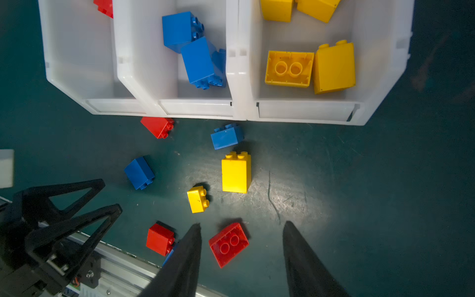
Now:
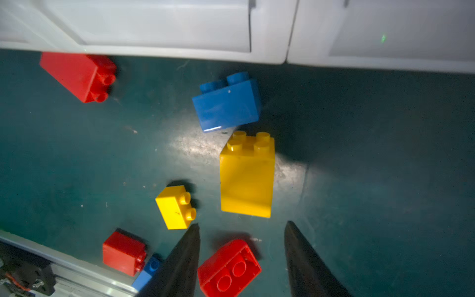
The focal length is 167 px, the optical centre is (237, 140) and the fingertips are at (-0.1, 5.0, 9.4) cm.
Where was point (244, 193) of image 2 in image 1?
[233, 179]
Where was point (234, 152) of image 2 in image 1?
[228, 158]
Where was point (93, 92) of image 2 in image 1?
[162, 133]
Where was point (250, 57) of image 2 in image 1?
[233, 118]
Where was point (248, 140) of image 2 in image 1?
[236, 154]
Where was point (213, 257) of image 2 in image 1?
[217, 234]
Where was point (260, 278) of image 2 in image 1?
[249, 249]
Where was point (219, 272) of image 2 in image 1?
[221, 239]
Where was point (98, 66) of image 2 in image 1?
[167, 122]
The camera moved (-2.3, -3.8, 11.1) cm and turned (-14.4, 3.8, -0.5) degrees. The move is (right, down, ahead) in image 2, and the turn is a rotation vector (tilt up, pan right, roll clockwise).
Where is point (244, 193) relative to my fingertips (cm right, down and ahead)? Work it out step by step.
Same point in image 1: (233, 179)
Lens distortion: small
Without the rotation = (233, 179) rotated by (14.4, -3.8, 0.5) degrees = (222, 136)
Parallax in y = 136 - 193 = -57 px
Pixels from centre = 136 - 140 = -4 px
Depth = (focal length * move down - pixels from centre * move ahead) / parallax = (167 * (-3.8) - (-4) * 11.1) / (-57) = (-634.6 - (-44.4)) / (-57) = -590.2 / (-57) = 10.4 cm
Right of the camera ≈ 0.4 cm
Down from the camera ≈ 3.1 cm
From the fingertips = (right, down, depth) - fingertips = (0.4, 3.1, 10.4) - (-0.1, 5.0, 9.4) = (0.5, -1.9, 1.0) cm
Would closing now pinch that exact spot? no
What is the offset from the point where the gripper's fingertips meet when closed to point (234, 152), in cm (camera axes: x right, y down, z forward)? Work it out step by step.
Same point in image 1: (228, 158)
Lens distortion: small
Without the rotation = (228, 158) rotated by (14.4, -3.8, 0.5) degrees = (217, 116)
Parallax in y = 116 - 152 = -36 px
Pixels from centre = 116 - 140 = -24 px
Depth = (focal length * move down - pixels from centre * move ahead) / parallax = (167 * (-3.8) - (-24) * 11.1) / (-36) = (-634.6 - (-266.4)) / (-36) = -368.2 / (-36) = 10.2 cm
Right of the camera = (x - centre x) * depth / focal length = (234 - 237) * 10.2 / 167 = -0.2 cm
Down from the camera = (y - centre y) * depth / focal length = (152 - 140) * 10.2 / 167 = 0.7 cm
From the fingertips = (right, down, depth) - fingertips = (-0.2, 0.7, 10.2) - (-0.1, 5.0, 9.4) = (-0.1, -4.3, 0.8) cm
Would closing now pinch that exact spot? no
